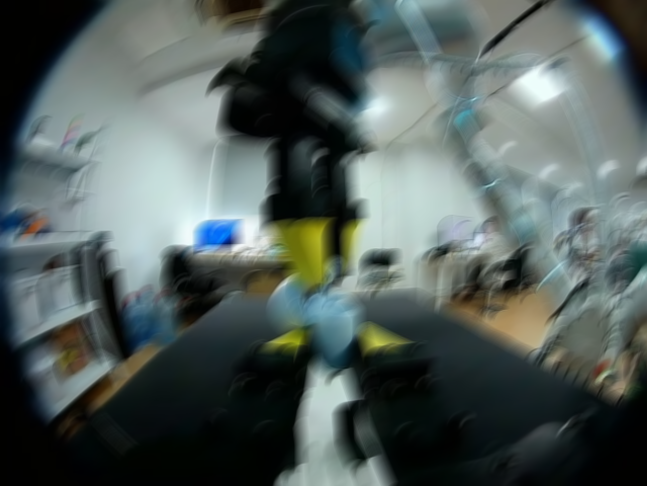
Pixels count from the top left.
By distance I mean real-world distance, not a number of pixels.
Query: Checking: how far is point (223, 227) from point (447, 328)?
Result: Around 2.81 m.
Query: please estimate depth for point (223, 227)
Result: Around 2.58 m.
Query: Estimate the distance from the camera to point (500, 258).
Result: Around 1.91 m.
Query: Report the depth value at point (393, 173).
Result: Around 2.99 m.
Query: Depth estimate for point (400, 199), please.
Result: Around 3.01 m.
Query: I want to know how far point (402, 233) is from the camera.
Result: Around 3.02 m.
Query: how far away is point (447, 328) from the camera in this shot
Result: Around 0.41 m.
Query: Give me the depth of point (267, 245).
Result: Around 2.79 m.
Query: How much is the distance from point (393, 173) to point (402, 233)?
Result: Around 0.91 m.
